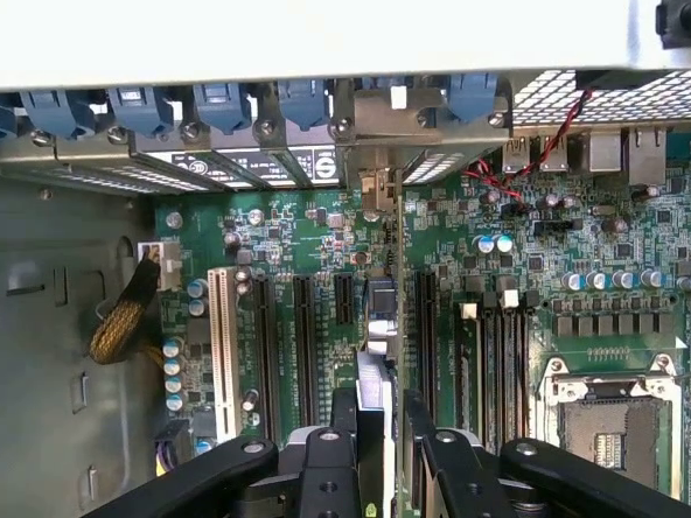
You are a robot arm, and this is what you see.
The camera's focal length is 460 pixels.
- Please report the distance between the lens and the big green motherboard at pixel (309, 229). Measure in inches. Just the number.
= 9.2
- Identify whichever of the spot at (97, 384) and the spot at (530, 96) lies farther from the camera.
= spot at (97, 384)
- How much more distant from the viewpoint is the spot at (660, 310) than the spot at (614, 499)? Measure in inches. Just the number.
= 6.1
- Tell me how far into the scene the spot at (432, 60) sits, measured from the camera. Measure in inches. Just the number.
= 3.2
